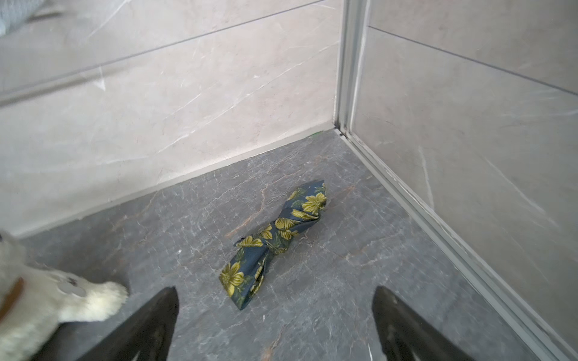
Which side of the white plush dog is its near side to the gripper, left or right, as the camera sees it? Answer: right
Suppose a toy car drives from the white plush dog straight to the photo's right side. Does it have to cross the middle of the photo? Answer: yes
